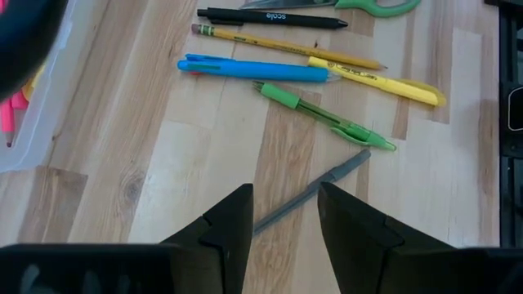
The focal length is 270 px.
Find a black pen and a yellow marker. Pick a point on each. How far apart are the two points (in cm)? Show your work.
Black pen: at (270, 16), depth ≈ 25.0 cm
Yellow marker: at (380, 82), depth ≈ 25.0 cm
Offset across the image ≈ 12.2 cm
Depth offset = 25.0 − 25.0 = 0.0 cm
Distance = √(offset across the image² + depth offset²) = √(12.2² + 0.0²) = 12.2 cm
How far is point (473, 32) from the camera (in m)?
0.284
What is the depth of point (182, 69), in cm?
22.9
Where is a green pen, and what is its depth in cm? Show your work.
Location: (322, 114)
Edge pixels: (256, 87), (392, 150)
Size in the image = √((392 − 256)² + (150 − 87)²) = 150 px
Physical size ≈ 13.8 cm
Depth = focal length × physical size ÷ size in the image = 270 × 13.8 ÷ 150 = 24.8 cm
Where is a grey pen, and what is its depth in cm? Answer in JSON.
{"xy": [310, 192], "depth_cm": 22.8}
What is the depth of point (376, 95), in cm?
25.5
